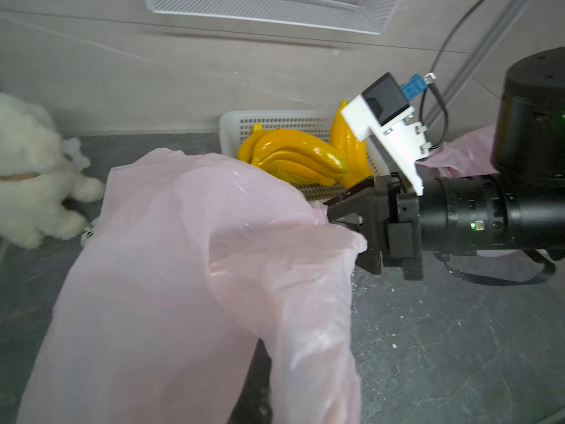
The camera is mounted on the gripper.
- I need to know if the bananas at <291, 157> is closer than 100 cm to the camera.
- Yes.
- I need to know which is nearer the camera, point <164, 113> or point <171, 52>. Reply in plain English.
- Closer: point <171, 52>
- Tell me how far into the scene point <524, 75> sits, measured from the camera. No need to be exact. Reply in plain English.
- 14 cm from the camera.
